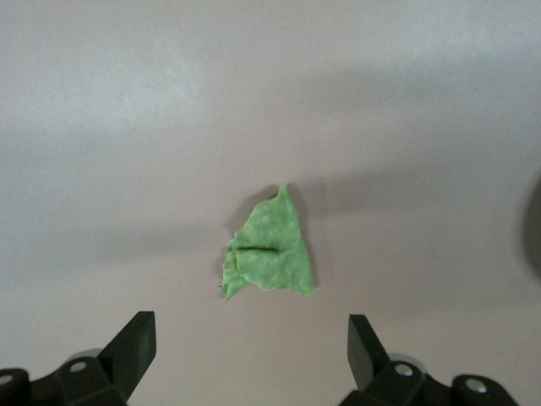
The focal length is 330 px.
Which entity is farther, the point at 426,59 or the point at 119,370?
the point at 426,59

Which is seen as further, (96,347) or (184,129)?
(96,347)

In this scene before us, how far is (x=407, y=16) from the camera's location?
10.02 inches

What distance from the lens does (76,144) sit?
0.28 m

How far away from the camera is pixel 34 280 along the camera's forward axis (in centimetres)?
32.3

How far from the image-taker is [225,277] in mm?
318

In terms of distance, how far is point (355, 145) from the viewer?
0.29 m

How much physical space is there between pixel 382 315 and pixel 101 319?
294 millimetres

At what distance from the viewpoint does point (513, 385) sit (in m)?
0.38

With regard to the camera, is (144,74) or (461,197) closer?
(144,74)

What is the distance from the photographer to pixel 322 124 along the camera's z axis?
280mm

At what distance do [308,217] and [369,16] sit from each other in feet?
0.57

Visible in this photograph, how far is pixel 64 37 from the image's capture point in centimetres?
25.4

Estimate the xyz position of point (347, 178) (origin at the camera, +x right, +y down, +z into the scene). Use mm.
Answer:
(67, -25, 296)

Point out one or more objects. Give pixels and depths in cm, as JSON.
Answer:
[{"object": "lettuce", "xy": [269, 249], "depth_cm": 30.7}]

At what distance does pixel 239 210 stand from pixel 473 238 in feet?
0.75

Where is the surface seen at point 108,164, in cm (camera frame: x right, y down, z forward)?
(-14.5, -3.7, 28.7)

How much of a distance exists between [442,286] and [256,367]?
218mm
